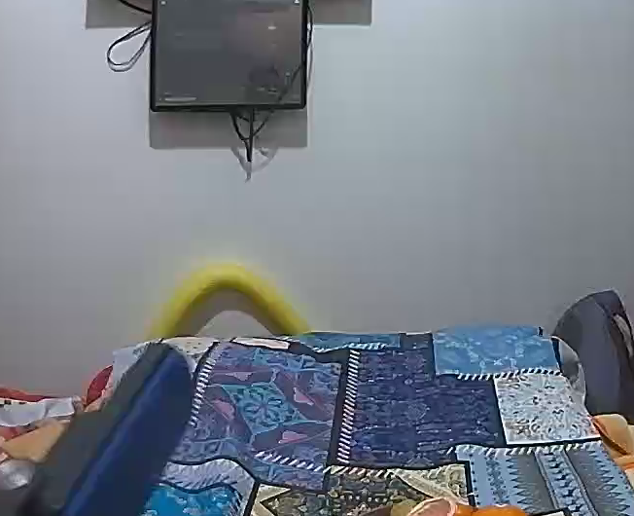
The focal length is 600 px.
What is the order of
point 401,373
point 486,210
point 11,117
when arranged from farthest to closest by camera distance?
point 486,210 → point 11,117 → point 401,373

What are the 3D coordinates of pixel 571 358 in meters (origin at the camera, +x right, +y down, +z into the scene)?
(0.452, 0.193, 1.008)

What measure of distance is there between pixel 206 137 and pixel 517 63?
2.935 feet

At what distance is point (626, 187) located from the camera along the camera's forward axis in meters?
1.724

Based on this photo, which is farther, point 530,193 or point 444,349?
point 530,193

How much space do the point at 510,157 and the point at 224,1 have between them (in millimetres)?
907

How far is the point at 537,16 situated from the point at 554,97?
0.250 metres

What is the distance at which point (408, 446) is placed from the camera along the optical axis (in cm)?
72.6

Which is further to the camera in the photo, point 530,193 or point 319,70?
point 530,193

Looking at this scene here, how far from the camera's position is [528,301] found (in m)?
1.772

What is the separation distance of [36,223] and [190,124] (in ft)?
1.678

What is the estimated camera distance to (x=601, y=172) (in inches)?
66.80

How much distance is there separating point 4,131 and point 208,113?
58.0 centimetres

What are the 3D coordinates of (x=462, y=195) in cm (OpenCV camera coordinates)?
(41.0, -17.6, 165.2)

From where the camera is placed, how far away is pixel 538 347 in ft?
2.855

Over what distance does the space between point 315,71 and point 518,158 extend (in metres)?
0.639

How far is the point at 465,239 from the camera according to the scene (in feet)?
5.538

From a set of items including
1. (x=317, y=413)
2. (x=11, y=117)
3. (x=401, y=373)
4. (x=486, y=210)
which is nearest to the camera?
(x=317, y=413)

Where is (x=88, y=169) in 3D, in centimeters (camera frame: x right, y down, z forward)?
(-61.3, -21.5, 150.2)

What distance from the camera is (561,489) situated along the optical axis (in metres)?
0.602

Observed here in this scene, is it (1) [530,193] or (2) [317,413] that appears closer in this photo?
(2) [317,413]

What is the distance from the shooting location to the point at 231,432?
0.694 m

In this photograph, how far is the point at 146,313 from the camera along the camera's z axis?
5.312 ft
